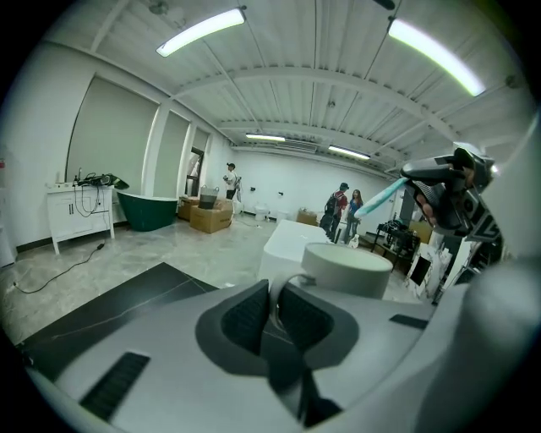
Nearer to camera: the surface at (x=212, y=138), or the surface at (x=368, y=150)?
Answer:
surface at (x=368, y=150)
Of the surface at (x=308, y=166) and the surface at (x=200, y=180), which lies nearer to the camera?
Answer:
surface at (x=200, y=180)
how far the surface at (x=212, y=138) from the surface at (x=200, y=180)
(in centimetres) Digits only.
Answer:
142
